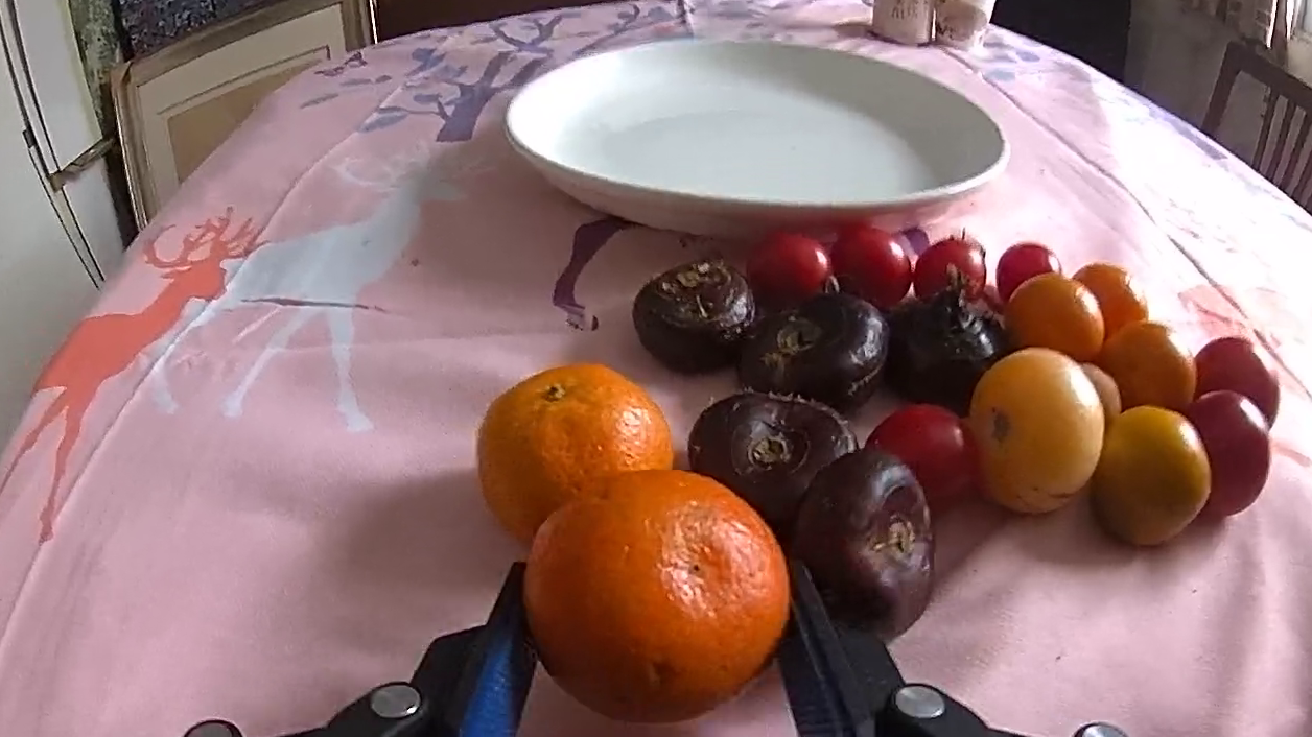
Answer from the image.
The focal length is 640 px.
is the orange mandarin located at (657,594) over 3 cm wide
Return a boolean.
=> true
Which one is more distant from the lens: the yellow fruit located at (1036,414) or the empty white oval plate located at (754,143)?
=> the empty white oval plate
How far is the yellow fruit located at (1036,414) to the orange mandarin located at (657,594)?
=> approximately 10.8 cm
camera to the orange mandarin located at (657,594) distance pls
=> approximately 9.5 cm
